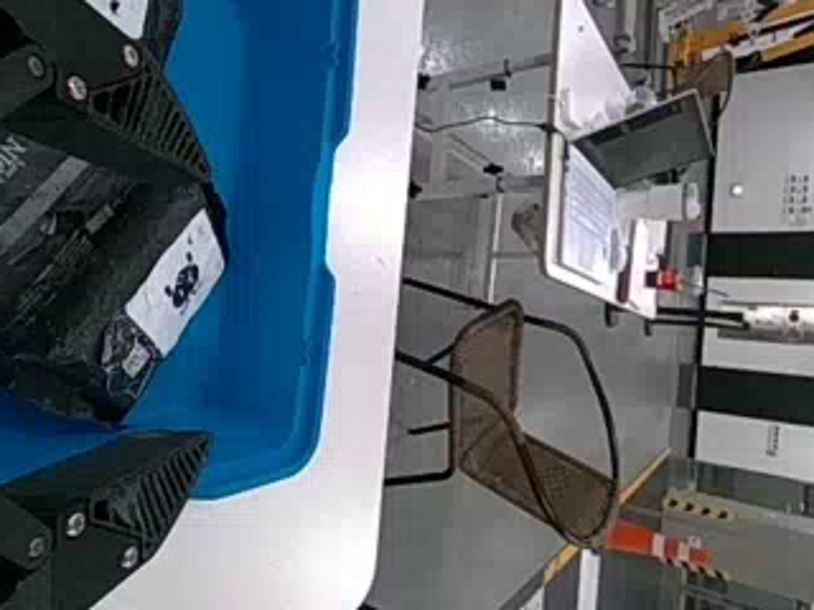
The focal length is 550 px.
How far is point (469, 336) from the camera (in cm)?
136.6
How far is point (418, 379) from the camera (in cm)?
208.6
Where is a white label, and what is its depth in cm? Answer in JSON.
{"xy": [169, 298], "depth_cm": 27.2}
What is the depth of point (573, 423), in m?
3.881
